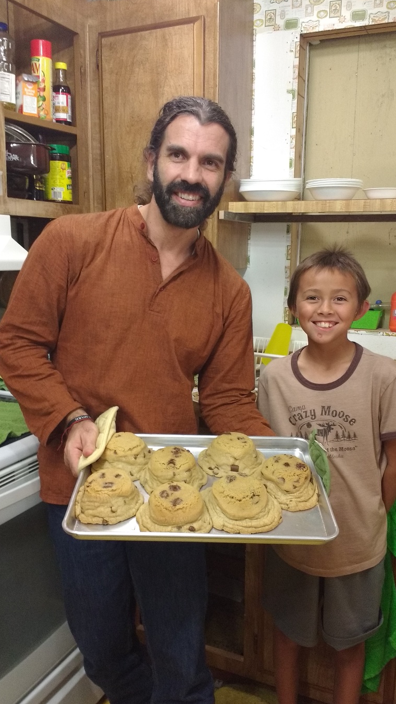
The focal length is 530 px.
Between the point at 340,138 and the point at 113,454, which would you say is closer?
the point at 113,454

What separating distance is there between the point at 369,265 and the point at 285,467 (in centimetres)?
131

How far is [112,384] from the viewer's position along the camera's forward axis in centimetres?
116

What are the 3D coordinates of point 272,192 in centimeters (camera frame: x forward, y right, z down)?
(187, 26, -56)

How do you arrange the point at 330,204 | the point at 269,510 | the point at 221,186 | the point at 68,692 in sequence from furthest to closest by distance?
the point at 330,204, the point at 68,692, the point at 221,186, the point at 269,510

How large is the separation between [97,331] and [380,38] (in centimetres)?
165

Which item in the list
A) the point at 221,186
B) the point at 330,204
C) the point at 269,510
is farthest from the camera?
the point at 330,204

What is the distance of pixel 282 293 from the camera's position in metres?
2.22

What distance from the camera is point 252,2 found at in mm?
2028

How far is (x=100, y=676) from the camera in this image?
4.16 ft

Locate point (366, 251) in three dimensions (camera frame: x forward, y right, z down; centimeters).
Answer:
(212, 68, -40)

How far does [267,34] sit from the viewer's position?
6.66 ft

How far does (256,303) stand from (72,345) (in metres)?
1.26

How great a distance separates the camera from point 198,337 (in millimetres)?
1235

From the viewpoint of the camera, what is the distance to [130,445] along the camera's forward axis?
43.3 inches

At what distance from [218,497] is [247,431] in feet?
0.89

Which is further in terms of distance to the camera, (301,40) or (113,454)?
(301,40)

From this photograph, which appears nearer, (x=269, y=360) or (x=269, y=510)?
(x=269, y=510)

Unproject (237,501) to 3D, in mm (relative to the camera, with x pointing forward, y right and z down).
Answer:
(1002, 75, 285)

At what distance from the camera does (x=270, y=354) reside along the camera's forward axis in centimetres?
204

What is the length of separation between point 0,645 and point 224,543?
36.6 inches

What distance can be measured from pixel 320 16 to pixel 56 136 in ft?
3.51

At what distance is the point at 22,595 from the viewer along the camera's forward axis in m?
1.35
